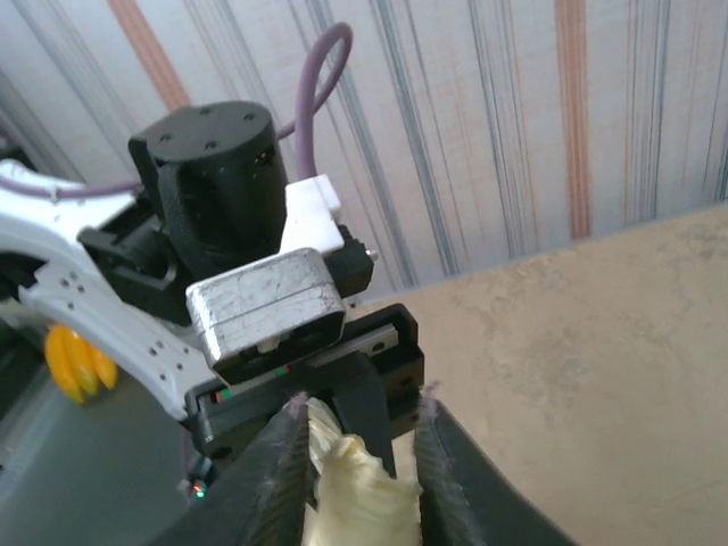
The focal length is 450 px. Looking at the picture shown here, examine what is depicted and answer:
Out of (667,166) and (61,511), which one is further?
(667,166)

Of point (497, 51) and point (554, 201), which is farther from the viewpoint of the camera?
point (554, 201)

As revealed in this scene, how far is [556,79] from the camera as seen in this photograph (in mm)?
610

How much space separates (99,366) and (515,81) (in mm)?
805

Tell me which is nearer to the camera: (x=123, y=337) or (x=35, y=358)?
(x=123, y=337)

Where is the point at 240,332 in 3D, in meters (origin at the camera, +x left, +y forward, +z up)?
(0.037, 0.139, -0.019)

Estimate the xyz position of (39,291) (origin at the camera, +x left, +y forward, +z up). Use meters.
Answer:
(0.288, 0.397, -0.019)

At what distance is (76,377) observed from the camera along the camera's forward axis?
76.2 centimetres

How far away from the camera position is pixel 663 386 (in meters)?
0.468

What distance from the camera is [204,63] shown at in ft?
1.927

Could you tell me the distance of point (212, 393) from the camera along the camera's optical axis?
0.172 m

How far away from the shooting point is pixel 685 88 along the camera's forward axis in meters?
0.619

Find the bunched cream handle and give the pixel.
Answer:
(358,495)

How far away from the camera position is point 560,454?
1.473 feet

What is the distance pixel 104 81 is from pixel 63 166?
0.515 feet

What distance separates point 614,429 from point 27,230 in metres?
0.547

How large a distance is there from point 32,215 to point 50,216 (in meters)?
0.016

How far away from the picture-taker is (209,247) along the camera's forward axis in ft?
0.659
